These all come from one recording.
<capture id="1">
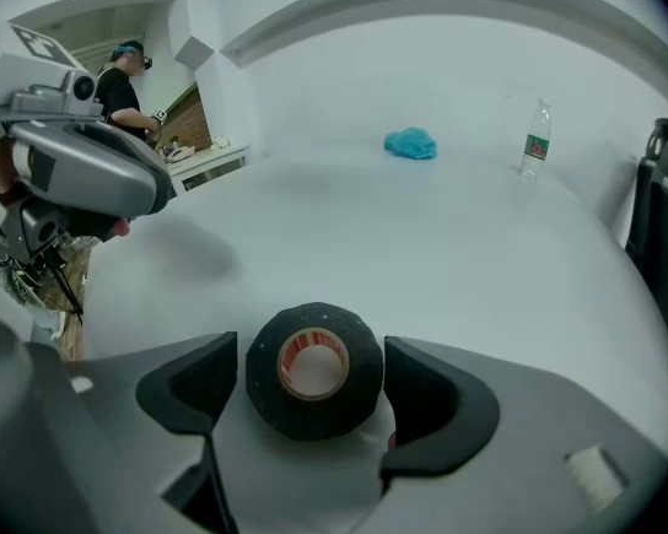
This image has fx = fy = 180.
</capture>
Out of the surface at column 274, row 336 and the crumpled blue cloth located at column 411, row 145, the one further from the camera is the crumpled blue cloth located at column 411, row 145.
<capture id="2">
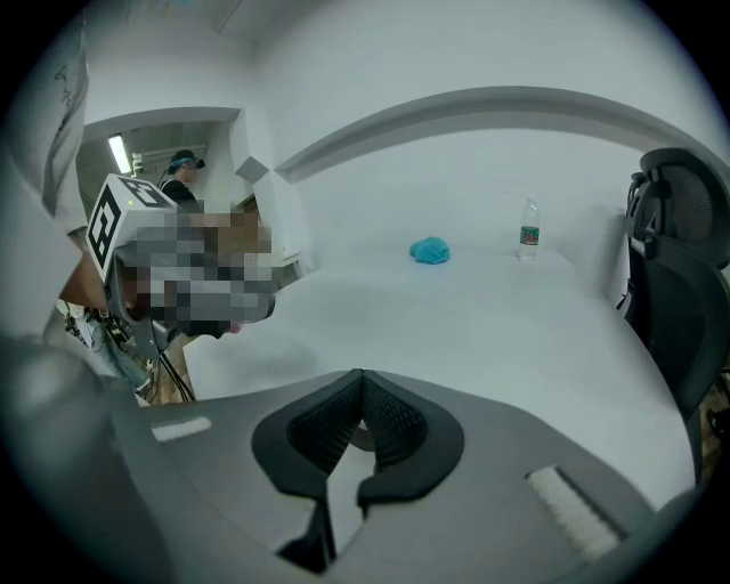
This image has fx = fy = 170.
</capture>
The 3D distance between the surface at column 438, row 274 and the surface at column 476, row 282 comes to 0.12 metres.
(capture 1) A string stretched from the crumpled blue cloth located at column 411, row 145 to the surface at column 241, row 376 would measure 0.57 metres.
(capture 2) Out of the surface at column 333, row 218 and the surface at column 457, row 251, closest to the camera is the surface at column 457, row 251.
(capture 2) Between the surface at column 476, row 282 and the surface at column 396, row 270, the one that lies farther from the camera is the surface at column 396, row 270.
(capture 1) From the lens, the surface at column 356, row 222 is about 0.22 metres away.
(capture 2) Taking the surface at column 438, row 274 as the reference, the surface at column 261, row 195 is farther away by 0.85 metres.
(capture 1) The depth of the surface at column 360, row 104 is 0.71 metres.
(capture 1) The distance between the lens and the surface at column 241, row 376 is 0.11 metres.
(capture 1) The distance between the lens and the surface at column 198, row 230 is 0.23 metres.
